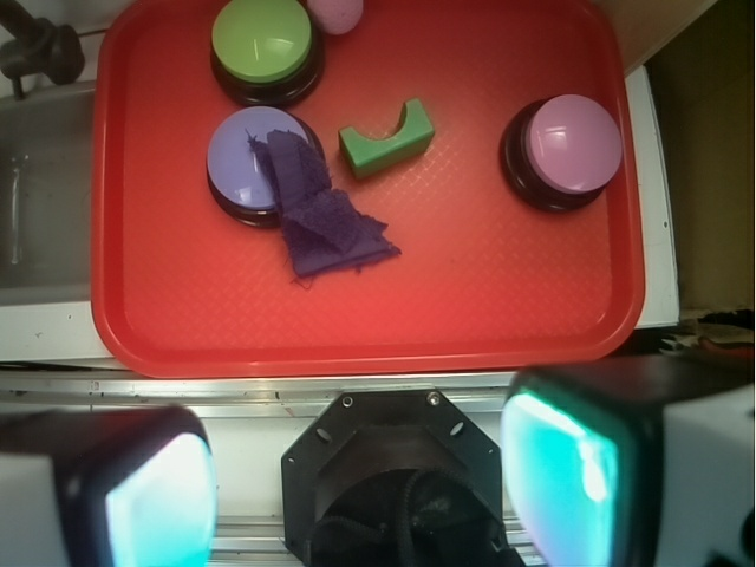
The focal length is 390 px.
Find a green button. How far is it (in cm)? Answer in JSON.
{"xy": [261, 36], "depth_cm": 26.8}
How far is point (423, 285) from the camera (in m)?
0.288
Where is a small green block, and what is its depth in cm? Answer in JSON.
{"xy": [369, 156], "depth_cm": 26.8}
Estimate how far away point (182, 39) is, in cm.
29.7
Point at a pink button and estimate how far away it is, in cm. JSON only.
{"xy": [573, 147], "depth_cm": 26.4}
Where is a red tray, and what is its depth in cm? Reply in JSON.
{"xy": [497, 284], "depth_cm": 28.9}
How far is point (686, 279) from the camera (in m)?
0.297
